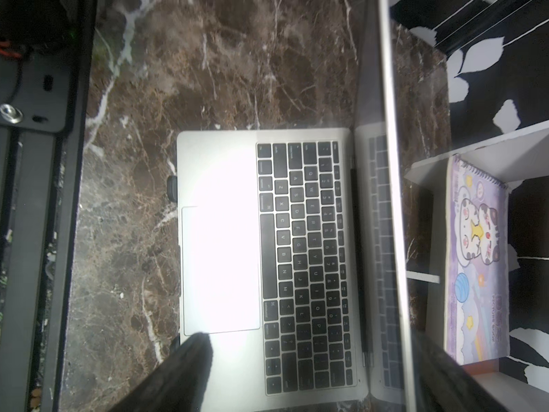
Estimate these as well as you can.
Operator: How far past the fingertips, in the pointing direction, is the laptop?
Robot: 148 millimetres
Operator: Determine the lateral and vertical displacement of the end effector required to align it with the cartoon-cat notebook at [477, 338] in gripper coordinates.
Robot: 254 millimetres right, then 223 millimetres down
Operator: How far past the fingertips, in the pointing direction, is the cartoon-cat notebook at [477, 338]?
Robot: 169 millimetres
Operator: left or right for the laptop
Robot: left
